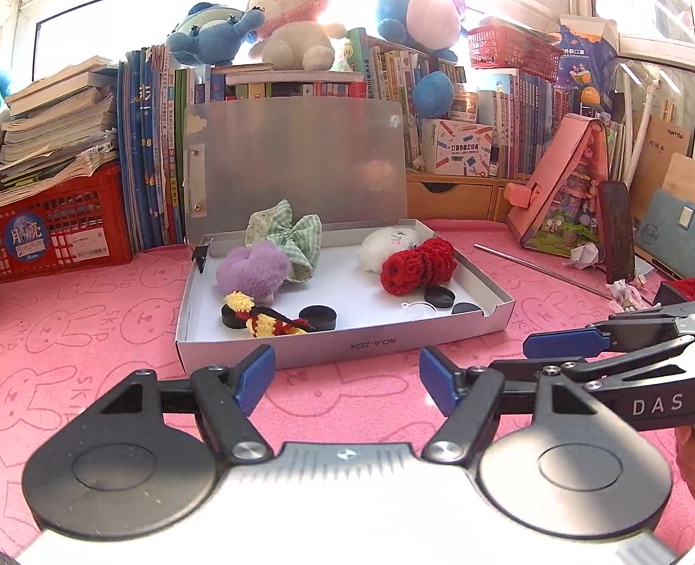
Which is farther from the spot the photo was taken from, the green bow at x=286, y=238 or the pink table at x=83, y=341?
green bow
Is the spot at pixel x=168, y=101 at a shallower depth than the box at x=331, y=345?
No
The spot at pixel x=221, y=13 is how far from the camera (inches)? Just the number.
14
From the camera, how far is the red roll at x=420, y=263 (inches)? Just the number.
13
How far into the scene is the purple puff at x=254, y=270, counting from the camera (inches)? Just the number.
12
depth check: the spot at pixel x=413, y=20 vs the spot at pixel x=176, y=285, which is farther
spot at pixel x=413, y=20
dist the spot at pixel x=221, y=13 to the box at x=331, y=345 (inches)? Just the number.
20
Which sits further from the lens, the spot at pixel x=163, y=215 or the spot at pixel x=527, y=403?
spot at pixel x=163, y=215
